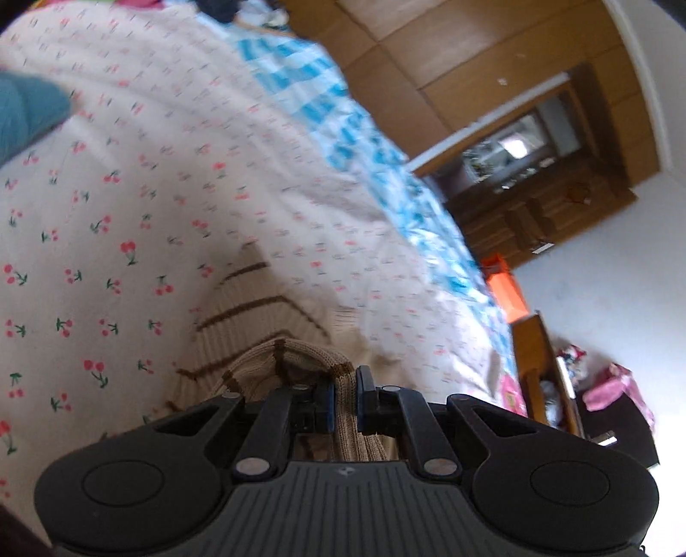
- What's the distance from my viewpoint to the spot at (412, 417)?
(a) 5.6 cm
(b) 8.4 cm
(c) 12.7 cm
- (b) 8.4 cm
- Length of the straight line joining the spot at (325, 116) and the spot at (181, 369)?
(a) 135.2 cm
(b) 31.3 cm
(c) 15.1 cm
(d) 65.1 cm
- (d) 65.1 cm
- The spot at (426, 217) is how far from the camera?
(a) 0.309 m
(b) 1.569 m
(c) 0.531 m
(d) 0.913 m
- (d) 0.913 m
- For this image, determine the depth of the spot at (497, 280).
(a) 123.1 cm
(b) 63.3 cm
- (a) 123.1 cm
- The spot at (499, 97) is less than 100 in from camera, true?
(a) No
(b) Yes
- (b) Yes
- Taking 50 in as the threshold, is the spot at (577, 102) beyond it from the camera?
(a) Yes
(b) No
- (a) Yes
